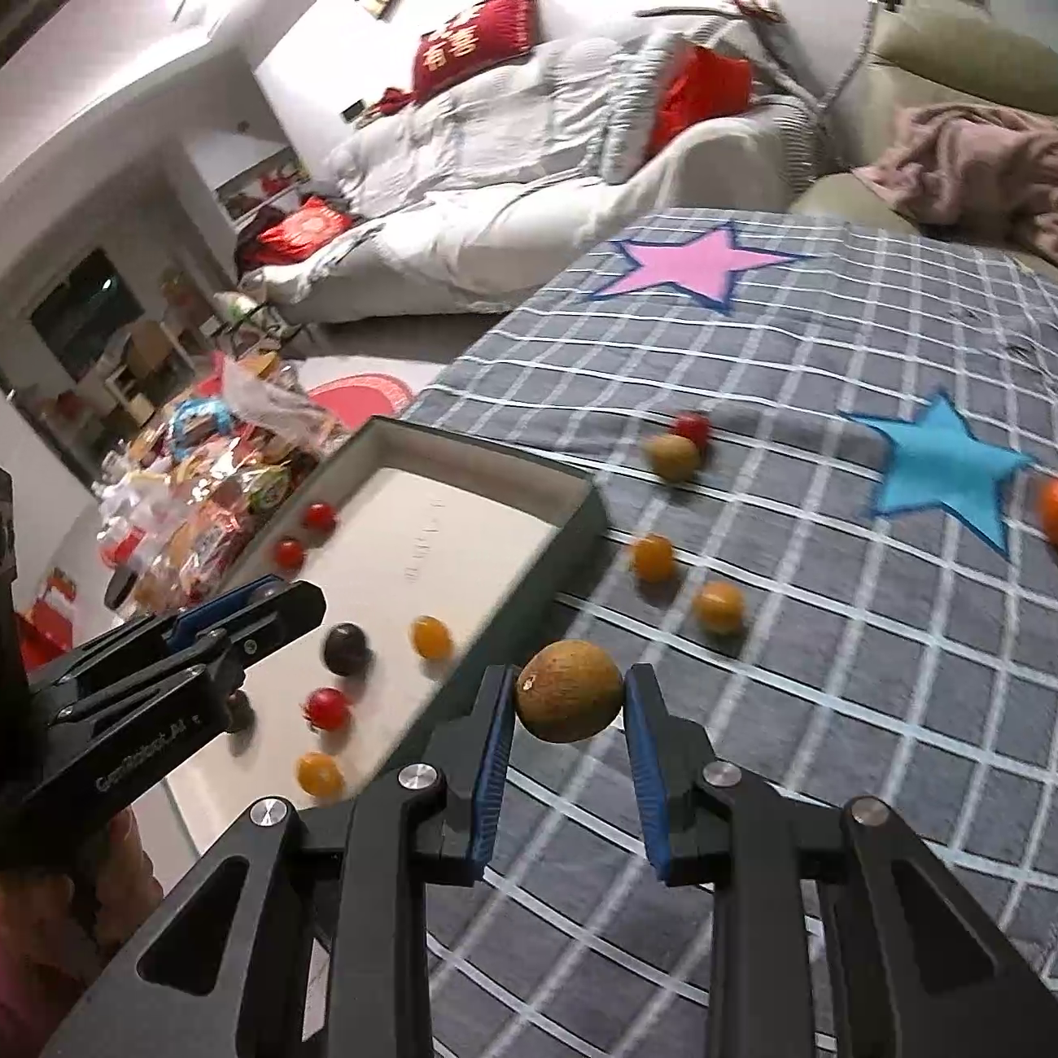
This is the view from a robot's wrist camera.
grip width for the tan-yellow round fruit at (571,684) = 0.024m
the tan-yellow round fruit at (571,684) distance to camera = 0.108m
